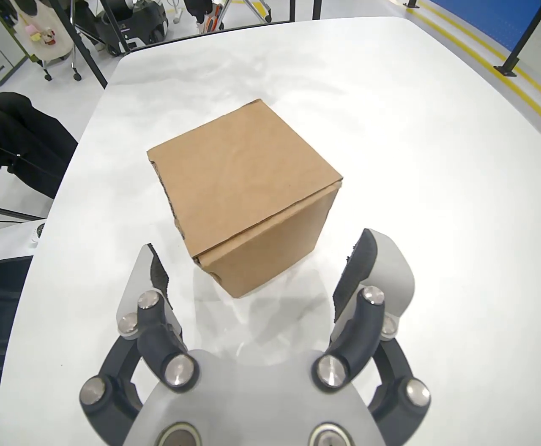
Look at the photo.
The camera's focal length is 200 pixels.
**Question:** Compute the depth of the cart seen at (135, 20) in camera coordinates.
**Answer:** Its depth is about 147.5 centimeters.

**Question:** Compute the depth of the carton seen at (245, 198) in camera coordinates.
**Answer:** Its depth is about 10.2 centimeters.

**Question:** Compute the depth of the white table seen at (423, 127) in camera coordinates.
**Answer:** Its depth is about 22.9 centimeters.

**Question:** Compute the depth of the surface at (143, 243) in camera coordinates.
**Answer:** Its depth is about 19.3 centimeters.

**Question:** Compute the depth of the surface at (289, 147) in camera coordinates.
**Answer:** Its depth is about 11.2 centimeters.

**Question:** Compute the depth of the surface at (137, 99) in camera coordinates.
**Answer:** Its depth is about 30.6 centimeters.

